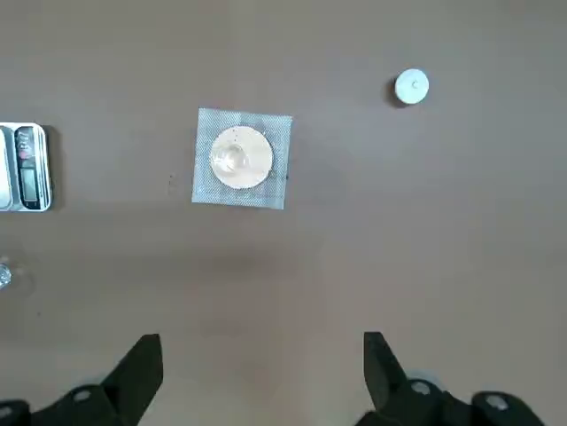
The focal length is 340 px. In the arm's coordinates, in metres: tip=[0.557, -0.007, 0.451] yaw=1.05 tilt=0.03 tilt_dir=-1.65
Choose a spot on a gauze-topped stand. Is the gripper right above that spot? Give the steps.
Gauze-topped stand: pixel (242, 159)
Spot straight below the gripper: (288, 212)
Offset right in the image: about -0.057 m
Offset up in the image: about 0.088 m
Image right, in the arm's axes = (cos(yaw), sin(yaw)) = (cos(1.05), sin(1.05)) = (0.498, 0.867)
Image up, in the arm's axes = (-sin(yaw), cos(yaw)) = (-0.867, 0.498)
Move = offset right * image right + offset up * image up = -0.057 * (0.498, 0.867) + 0.088 * (-0.867, 0.498) = (-0.105, -0.006) m
Target = tip + move = (0.557, -0.007) + (-0.105, -0.006) = (0.452, -0.013) m
Distance to move = sqrt((-0.105)^2 + (-0.006)^2) = 0.105 m
Lined up (within 0.02 m)? 0.105 >= 0.02, so no
